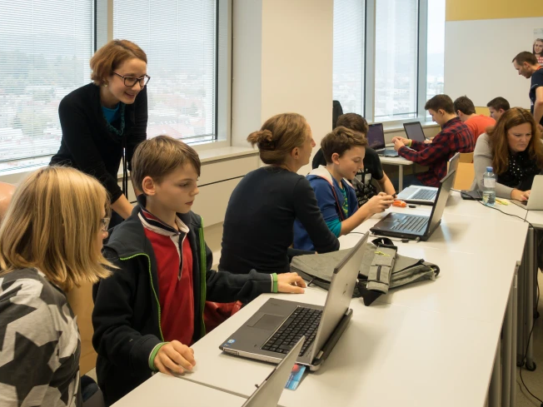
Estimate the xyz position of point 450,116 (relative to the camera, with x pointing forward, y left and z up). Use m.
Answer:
(5.32, -1.63, 0.79)

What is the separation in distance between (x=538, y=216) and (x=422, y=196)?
0.72m

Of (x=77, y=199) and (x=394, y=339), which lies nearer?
(x=77, y=199)

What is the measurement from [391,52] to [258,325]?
6.55 m

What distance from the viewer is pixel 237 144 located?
4.74m

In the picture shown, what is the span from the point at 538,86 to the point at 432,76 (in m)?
2.77

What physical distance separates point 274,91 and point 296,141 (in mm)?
2334

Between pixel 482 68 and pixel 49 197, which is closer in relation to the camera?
pixel 49 197

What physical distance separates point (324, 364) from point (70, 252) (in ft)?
2.19

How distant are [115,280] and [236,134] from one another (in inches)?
128

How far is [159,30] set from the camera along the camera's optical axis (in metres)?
4.04

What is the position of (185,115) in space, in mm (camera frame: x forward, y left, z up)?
(4384, 647, 662)

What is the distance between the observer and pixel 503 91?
7306 mm

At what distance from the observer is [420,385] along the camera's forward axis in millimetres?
1335

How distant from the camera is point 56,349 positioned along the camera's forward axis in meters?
1.07

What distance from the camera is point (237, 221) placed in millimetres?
2328

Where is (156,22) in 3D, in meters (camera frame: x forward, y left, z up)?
(4.01, 0.79, 1.25)

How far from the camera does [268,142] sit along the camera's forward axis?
2.40 m

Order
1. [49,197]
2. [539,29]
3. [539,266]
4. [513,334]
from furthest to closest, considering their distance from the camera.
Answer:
[539,29] > [539,266] > [513,334] > [49,197]

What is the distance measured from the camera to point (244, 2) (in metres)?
4.47

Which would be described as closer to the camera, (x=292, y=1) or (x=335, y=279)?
(x=335, y=279)

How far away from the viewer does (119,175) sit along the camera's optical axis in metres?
3.47

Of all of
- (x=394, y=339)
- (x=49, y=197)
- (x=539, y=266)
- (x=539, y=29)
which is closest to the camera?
(x=49, y=197)
